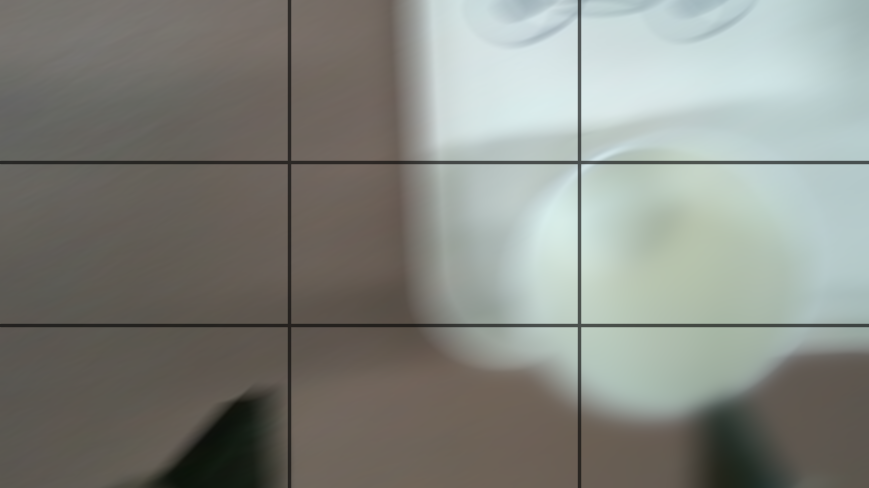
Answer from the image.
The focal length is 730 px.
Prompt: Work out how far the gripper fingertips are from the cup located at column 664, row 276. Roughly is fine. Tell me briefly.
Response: About 12 cm from the cup located at column 664, row 276.

